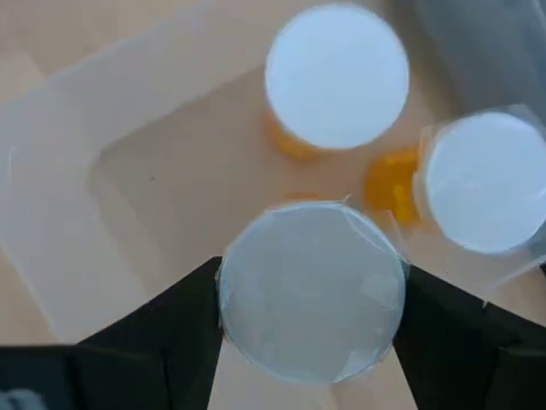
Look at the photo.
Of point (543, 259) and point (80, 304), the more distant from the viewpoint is point (80, 304).
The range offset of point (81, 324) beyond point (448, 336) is 10.3 centimetres.
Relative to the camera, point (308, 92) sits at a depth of 11.1 centimetres.
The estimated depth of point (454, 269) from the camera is 18.8 centimetres.
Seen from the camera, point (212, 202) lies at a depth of 17.6 centimetres.
